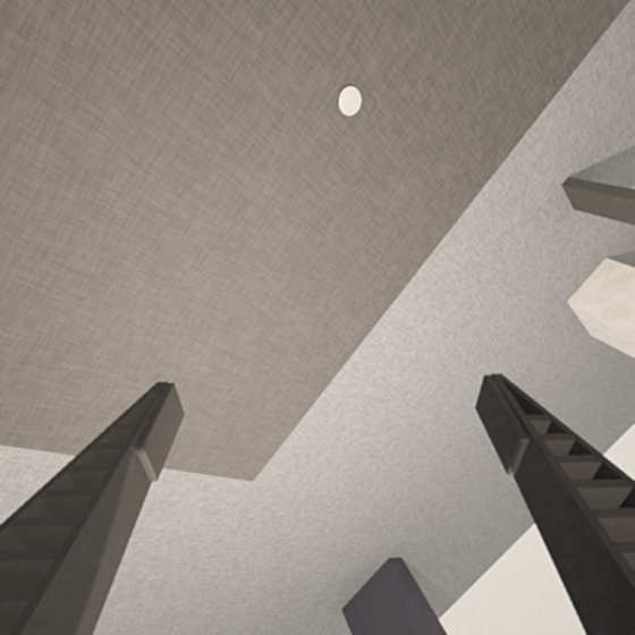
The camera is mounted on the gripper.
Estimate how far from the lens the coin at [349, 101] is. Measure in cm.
I'd say 27.6 cm.
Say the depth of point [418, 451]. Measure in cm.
Close to 204.5 cm.
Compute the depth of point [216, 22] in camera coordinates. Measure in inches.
Roughly 8.8 in from the viewpoint.
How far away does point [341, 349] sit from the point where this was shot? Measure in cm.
The camera is 40.1 cm from point [341, 349].
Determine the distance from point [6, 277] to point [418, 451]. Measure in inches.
~83.1 in
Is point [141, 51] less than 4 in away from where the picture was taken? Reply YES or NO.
NO
